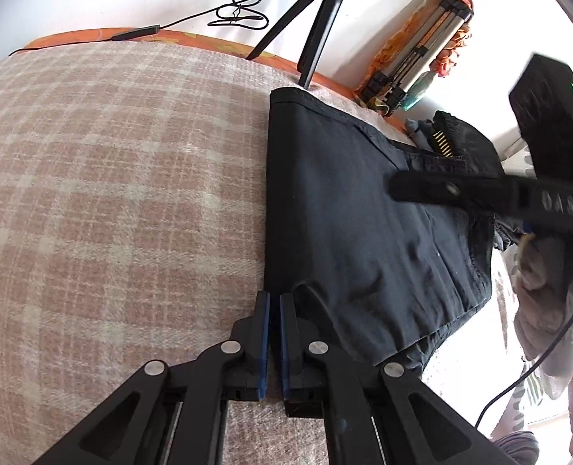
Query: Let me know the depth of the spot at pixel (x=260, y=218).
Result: 15.7 cm
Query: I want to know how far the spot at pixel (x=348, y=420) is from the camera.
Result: 4.7 cm
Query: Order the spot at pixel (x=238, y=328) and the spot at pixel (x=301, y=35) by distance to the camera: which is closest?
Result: The spot at pixel (x=238, y=328)
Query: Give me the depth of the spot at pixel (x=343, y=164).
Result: 20.4 cm
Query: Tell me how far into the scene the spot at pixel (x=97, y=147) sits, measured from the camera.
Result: 12.4 cm
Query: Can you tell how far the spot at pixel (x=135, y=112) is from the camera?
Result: 15.1 cm
